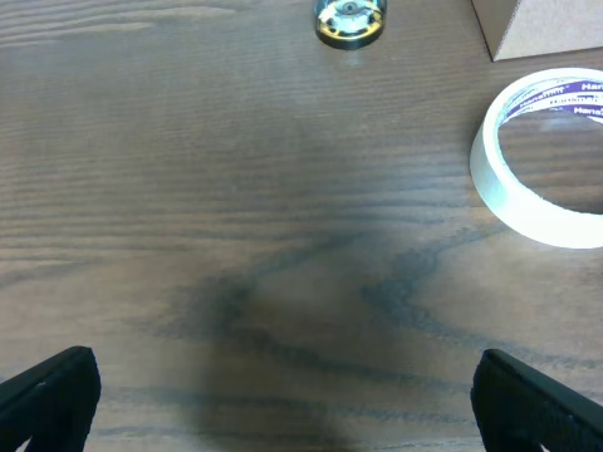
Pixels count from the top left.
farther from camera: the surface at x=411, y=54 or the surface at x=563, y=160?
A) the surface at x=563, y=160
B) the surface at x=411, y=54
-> B)
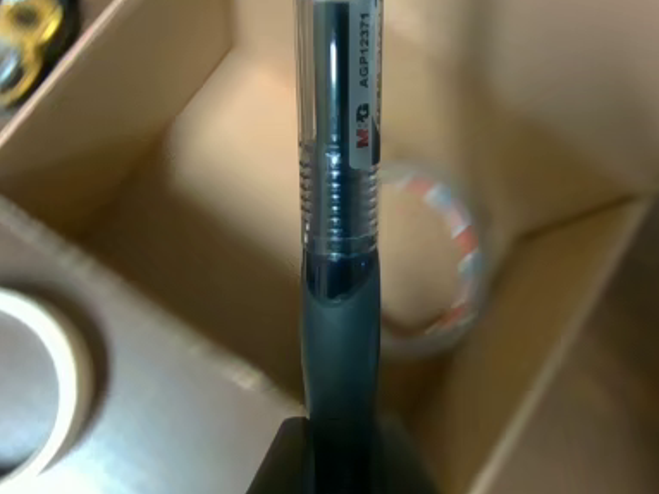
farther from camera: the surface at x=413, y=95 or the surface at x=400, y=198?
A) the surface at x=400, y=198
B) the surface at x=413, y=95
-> A)
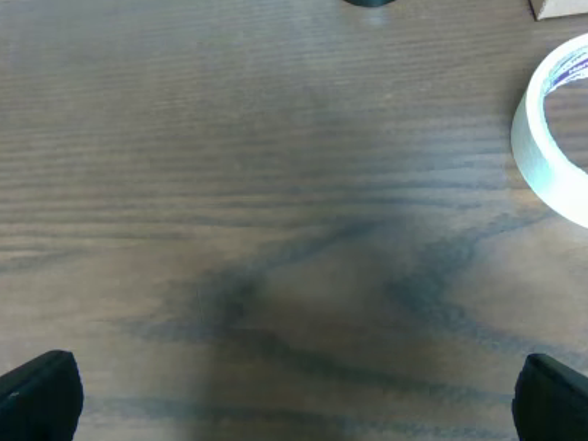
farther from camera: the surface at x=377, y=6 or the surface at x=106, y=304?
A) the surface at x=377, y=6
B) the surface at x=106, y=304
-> A)
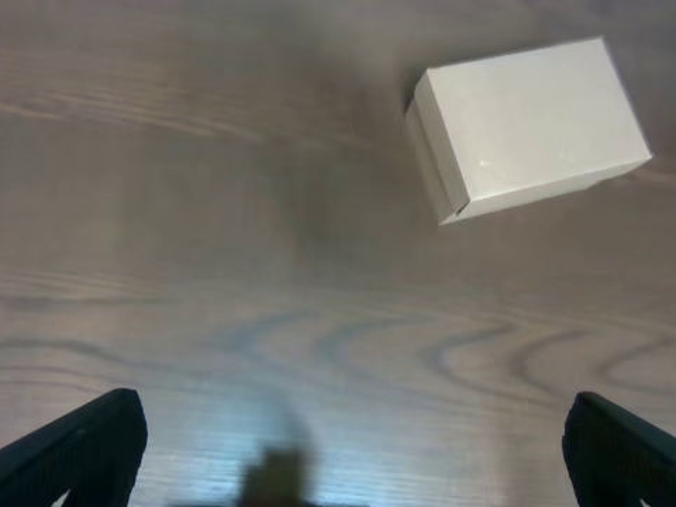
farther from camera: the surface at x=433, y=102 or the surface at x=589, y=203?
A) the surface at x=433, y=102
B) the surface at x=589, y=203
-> B)
